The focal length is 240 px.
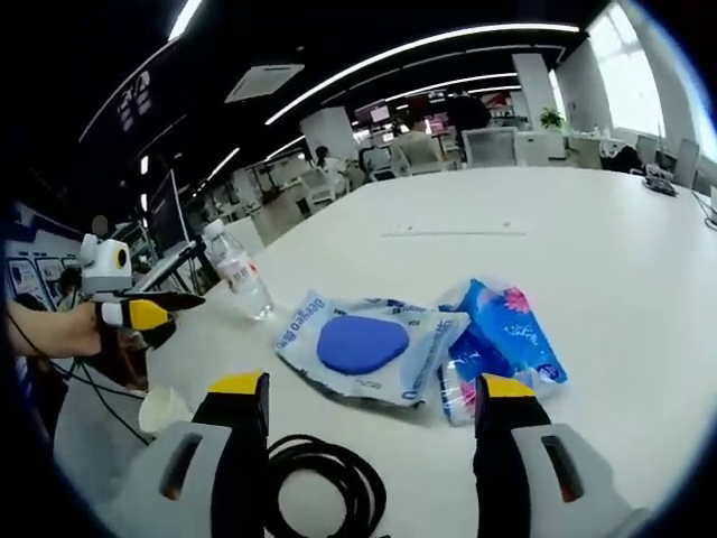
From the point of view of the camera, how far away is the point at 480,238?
14.53 inches

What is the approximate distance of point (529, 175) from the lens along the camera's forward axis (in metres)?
0.596

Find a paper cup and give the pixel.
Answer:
(166, 409)

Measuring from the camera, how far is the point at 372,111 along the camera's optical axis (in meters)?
2.926

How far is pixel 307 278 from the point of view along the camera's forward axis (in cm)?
44.0

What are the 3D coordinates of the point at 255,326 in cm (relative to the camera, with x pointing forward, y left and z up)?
(35.0, 18.7, -8.8)

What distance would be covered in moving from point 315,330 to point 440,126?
11.053 feet

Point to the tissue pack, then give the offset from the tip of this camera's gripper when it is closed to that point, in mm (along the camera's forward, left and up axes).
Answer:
(501,340), offset (53, -106, -4)

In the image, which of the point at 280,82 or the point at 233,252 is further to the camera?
the point at 280,82

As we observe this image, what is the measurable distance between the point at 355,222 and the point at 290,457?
58.0 centimetres

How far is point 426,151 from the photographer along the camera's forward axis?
2201 mm

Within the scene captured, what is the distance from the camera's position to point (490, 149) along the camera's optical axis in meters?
1.469

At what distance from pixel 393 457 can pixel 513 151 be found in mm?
1988

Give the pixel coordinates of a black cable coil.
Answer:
[325, 482]

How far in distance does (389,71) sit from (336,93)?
1422 millimetres

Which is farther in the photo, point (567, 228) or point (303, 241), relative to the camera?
point (303, 241)

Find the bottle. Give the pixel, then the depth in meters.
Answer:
(241, 277), 0.327 meters

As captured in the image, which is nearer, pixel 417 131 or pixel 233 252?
pixel 233 252

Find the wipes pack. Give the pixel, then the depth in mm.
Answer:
(370,348), 231 mm

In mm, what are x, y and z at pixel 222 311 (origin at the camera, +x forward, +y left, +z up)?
(442, 323, -83)

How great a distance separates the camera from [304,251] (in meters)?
0.577

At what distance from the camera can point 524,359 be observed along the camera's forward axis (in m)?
0.161
